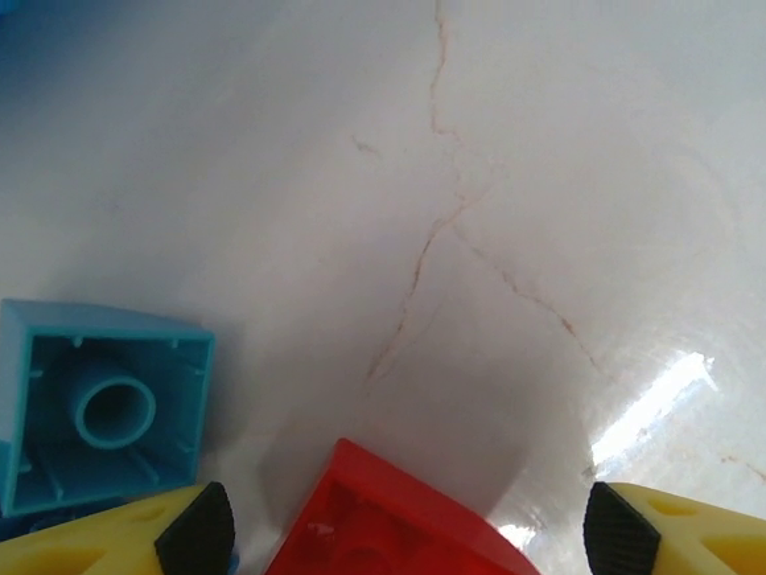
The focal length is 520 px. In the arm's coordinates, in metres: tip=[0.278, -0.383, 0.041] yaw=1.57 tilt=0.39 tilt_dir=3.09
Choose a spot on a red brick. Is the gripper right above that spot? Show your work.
Red brick: pixel (398, 555)
Where the gripper would land: (406, 509)
Gap right in the image ≈ -0.002 m
Gap up in the image ≈ -0.008 m
Image right, in the arm's axes = (cos(yaw), sin(yaw)) = (cos(1.57), sin(1.57)) = (0.001, 1.000)
Image up, in the arm's axes = (-sin(yaw), cos(yaw)) = (-1.000, 0.001)
Move = gap right × image right + gap up × image up = -0.002 × (0.001, 1.000) + (-0.008) × (-1.000, 0.001) = (0.008, -0.002) m
New position = tip + move = (0.278, -0.383) + (0.008, -0.002) = (0.286, -0.385) m
Length of the move = √(0.008² + (-0.002)²) = 0.008 m
Lined up (within 0.02 m)? 0.008 < 0.02, so yes
